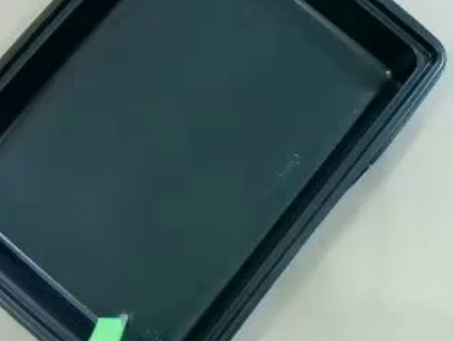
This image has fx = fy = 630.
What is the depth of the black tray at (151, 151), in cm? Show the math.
Physical size ≈ 13.4 cm
Opposite edges: (32, 26), (303, 239)
Size in pixels = √((303 − 32)² + (239 − 26)²) = 345 px
Depth = focal length × physical size ÷ size in pixels = 630 × 13.4 ÷ 345 = 24.5 cm
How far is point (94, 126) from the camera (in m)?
0.257
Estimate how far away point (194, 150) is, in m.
0.263
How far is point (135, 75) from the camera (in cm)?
26.3
